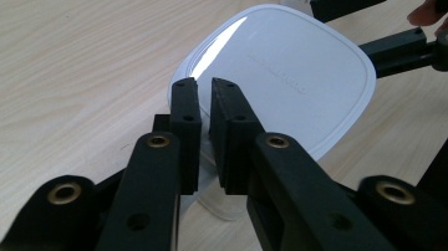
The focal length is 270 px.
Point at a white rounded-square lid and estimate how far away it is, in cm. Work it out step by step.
Position in the image: (301, 71)
Endpoints: (195, 49), (366, 104)
Size in the image = √((366 − 195)² + (104 − 49)²) = 180 px
Actual size ≈ 7.4 cm
Depth = focal length × actual size ÷ size in the image = 270 × 7.4 ÷ 180 = 11.1 cm
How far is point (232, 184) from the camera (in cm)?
8.7
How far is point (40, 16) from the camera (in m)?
0.312
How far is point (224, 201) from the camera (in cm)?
20.8
